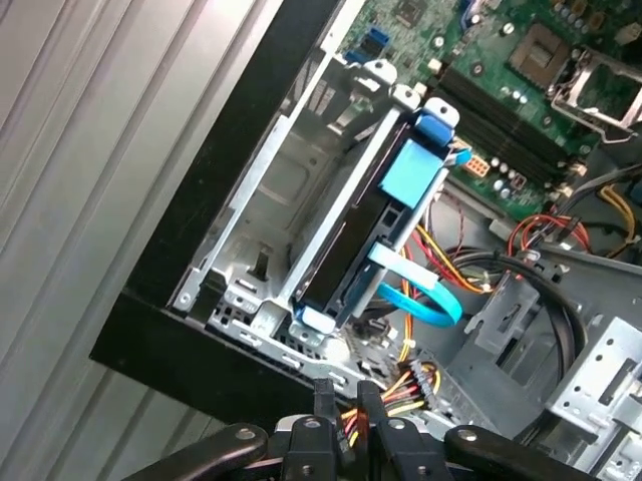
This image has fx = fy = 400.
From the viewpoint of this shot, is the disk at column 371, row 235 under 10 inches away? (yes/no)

yes

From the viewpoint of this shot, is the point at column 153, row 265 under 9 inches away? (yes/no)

yes

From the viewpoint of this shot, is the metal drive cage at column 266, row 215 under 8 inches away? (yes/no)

no

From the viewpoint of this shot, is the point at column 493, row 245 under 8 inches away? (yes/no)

no

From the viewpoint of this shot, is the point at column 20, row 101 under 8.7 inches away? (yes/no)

no

